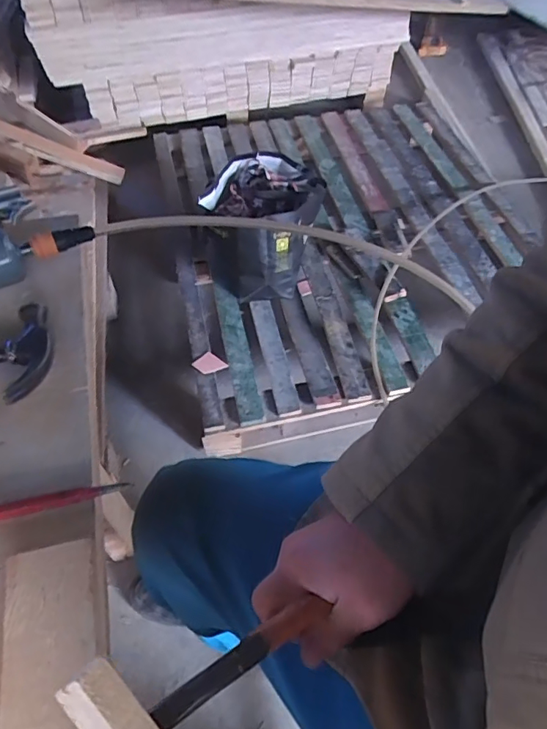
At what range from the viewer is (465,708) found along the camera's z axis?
0.972ft

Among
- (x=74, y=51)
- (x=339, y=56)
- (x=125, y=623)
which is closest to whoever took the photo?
(x=125, y=623)

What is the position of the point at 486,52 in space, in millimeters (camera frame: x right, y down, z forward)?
(834, -1221, 1966)

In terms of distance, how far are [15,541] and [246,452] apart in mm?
743

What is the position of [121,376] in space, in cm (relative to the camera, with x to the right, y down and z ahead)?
(-37.0, 2.9, 122.1)

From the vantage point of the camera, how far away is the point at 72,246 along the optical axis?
0.531 meters

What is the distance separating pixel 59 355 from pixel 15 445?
100 millimetres

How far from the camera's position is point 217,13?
4.320 feet

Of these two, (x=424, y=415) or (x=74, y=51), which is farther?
(x=74, y=51)

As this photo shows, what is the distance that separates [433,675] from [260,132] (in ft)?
5.093

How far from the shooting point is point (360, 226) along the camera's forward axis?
52.89 inches

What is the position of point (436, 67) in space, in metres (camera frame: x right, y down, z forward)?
(0.594, -1.079, 1.827)

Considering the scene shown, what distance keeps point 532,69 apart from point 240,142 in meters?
1.328

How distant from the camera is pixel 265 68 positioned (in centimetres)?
150.0

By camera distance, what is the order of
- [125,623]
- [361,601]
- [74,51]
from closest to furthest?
[361,601] → [125,623] → [74,51]

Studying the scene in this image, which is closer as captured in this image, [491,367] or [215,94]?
[491,367]

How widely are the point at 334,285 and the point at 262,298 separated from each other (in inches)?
7.18

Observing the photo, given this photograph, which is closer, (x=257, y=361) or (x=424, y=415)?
(x=424, y=415)

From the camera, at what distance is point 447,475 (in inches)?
12.84

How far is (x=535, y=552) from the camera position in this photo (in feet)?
0.824

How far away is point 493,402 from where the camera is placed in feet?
1.071

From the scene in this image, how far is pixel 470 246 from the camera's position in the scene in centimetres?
129.8

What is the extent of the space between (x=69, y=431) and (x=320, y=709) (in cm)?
29.8
